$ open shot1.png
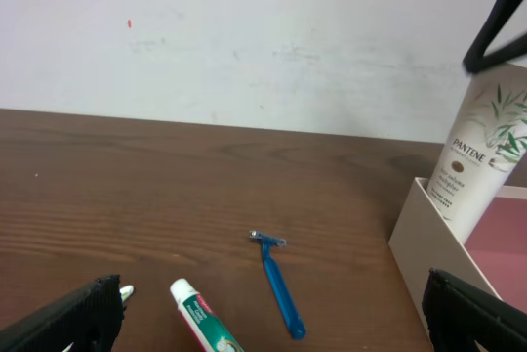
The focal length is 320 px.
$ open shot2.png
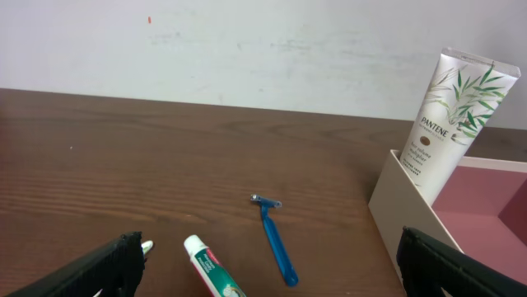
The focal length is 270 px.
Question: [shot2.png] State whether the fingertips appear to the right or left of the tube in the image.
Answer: Left

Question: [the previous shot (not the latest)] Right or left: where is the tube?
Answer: Right

